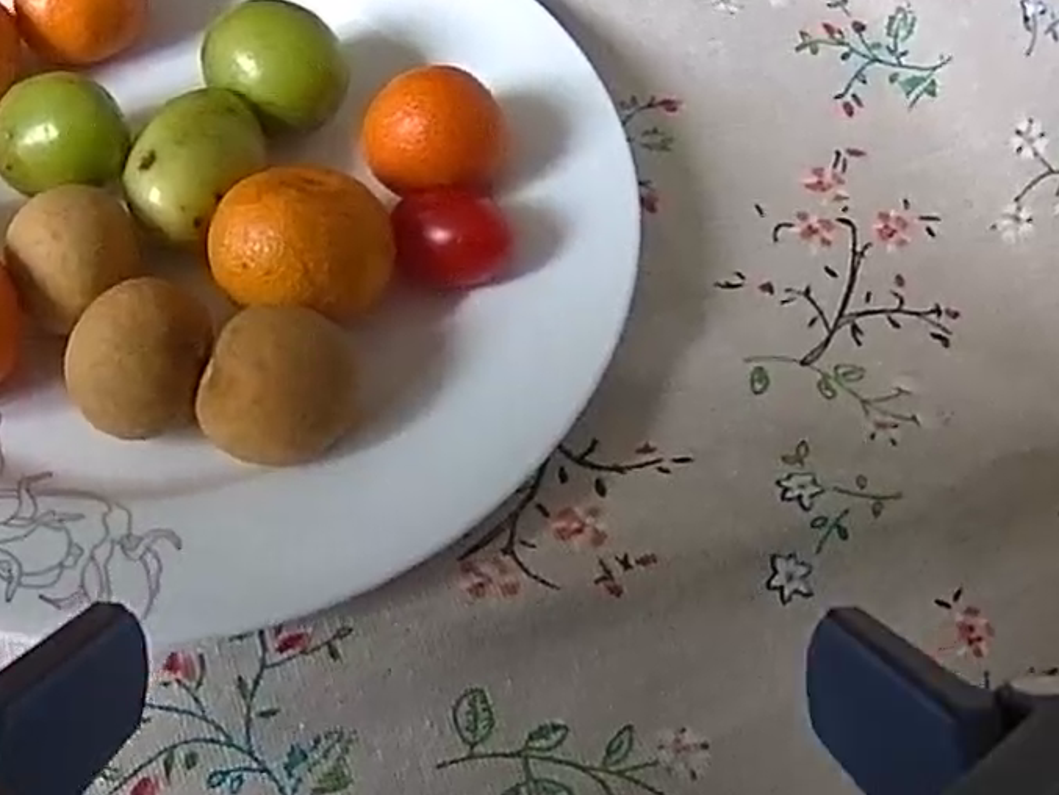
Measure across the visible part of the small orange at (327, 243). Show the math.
Actual span ≈ 3.5 cm
Edge pixels: (208, 225), (393, 253)
Span in the image = √((393 - 208)² + (253 - 225)²) = 187 px
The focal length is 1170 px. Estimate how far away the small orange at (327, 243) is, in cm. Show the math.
Depth = focal length × actual span / span in the image = 1170 × 3.5 / 187 = 21.9 cm
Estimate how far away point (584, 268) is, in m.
0.233
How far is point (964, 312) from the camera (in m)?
0.255
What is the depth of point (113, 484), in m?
0.205
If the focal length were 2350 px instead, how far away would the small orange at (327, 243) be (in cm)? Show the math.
Depth = focal length × actual span / span in the image = 2350 × 3.5 / 187 = 44.0 cm
